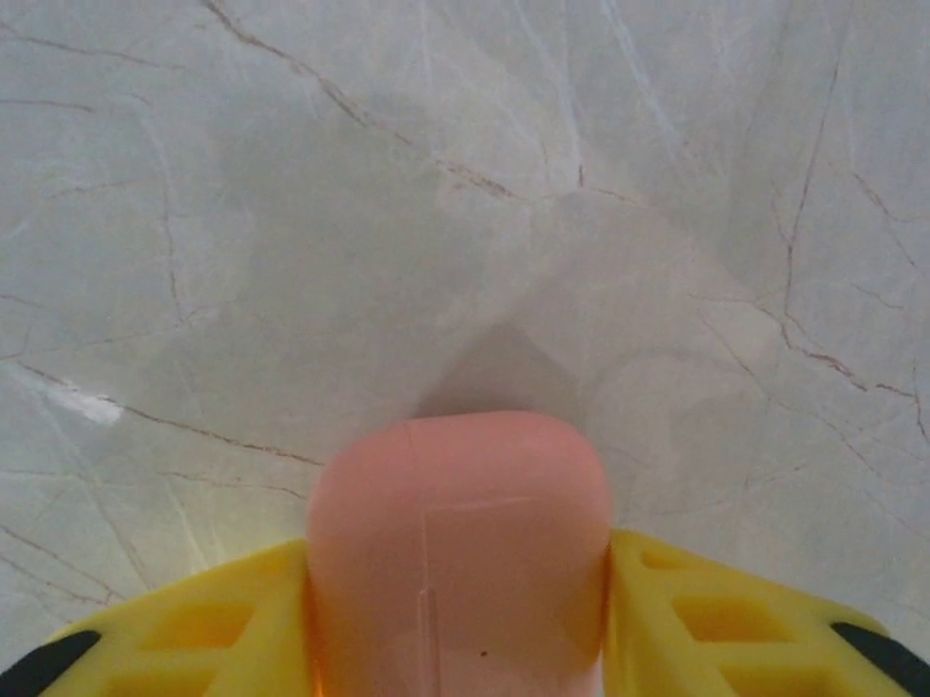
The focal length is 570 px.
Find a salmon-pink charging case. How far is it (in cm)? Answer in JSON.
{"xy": [459, 529], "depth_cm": 7.2}
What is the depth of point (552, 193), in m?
0.084
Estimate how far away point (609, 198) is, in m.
0.086
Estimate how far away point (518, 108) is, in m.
0.080
